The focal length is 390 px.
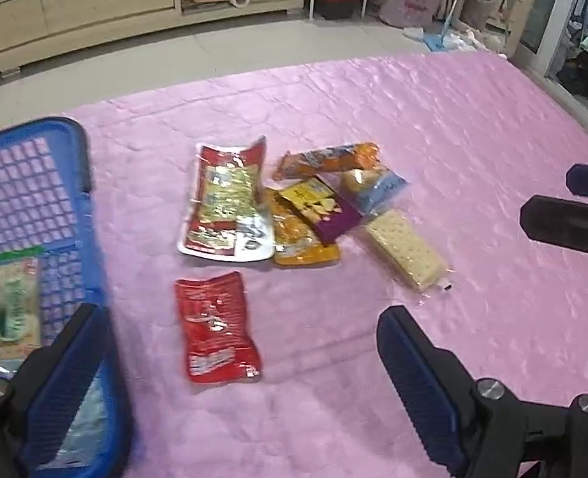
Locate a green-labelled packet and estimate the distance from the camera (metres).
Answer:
(13, 306), 0.262 metres

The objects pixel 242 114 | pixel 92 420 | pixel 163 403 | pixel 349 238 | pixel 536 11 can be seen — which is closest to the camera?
pixel 92 420

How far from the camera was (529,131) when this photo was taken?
508 millimetres

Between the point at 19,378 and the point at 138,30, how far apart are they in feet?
5.372

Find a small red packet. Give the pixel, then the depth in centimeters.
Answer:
(214, 327), 29.3 centimeters

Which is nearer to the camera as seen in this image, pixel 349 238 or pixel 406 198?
pixel 349 238

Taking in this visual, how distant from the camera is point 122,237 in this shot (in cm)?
33.6

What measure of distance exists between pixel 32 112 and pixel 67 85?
0.180 metres

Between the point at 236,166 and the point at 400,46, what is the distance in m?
1.491

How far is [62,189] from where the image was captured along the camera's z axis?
0.928ft

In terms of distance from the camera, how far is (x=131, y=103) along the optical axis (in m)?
0.453

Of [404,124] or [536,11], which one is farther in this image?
[536,11]

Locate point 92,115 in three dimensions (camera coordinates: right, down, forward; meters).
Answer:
(-0.255, -0.155, 0.433)

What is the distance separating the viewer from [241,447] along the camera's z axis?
246 mm

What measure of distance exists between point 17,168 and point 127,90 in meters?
1.081

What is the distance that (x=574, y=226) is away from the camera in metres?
0.117

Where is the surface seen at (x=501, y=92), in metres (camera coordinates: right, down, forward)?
(0.361, -0.233, 0.564)

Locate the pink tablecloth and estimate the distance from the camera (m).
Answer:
[458, 128], 0.485 m

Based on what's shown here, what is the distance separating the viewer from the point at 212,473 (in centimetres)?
23.2

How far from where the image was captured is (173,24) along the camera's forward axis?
1388mm
